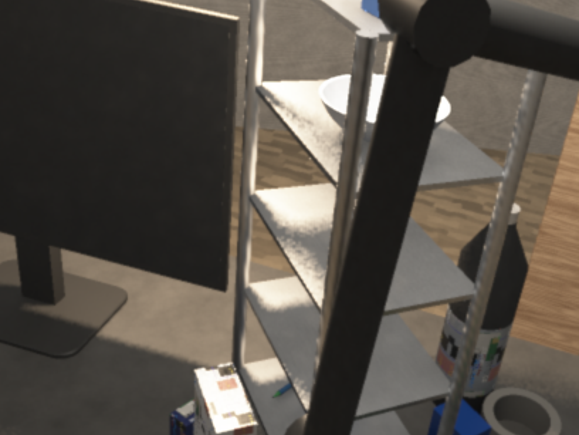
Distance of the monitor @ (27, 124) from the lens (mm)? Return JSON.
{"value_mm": 973}
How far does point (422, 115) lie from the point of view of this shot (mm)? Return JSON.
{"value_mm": 509}
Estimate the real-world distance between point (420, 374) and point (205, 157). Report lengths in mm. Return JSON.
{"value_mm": 365}
